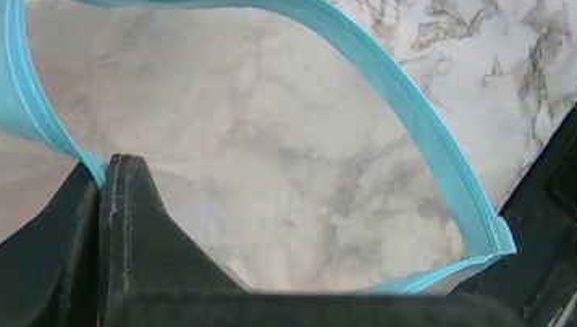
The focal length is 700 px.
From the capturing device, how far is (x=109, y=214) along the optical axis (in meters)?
0.107

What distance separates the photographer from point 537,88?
0.580 meters

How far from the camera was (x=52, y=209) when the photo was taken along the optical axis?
0.347 feet

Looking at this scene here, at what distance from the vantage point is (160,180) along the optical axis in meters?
0.396

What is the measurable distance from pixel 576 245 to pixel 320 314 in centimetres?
52.2

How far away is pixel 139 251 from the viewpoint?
91 millimetres

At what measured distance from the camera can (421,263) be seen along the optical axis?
47.0 centimetres

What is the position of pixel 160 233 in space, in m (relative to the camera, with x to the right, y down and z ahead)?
(-0.018, 0.010, 0.099)

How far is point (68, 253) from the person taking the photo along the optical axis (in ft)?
0.295

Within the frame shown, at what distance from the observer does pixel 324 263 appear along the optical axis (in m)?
0.441

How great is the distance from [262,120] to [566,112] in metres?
0.252

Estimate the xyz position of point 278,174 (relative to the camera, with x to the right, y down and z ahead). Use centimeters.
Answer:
(-0.8, 0.6, 45.2)

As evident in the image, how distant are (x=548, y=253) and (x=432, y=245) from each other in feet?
0.282

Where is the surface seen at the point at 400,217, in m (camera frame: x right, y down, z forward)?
(0.067, 0.033, 0.477)

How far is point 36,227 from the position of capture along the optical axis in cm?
9.8
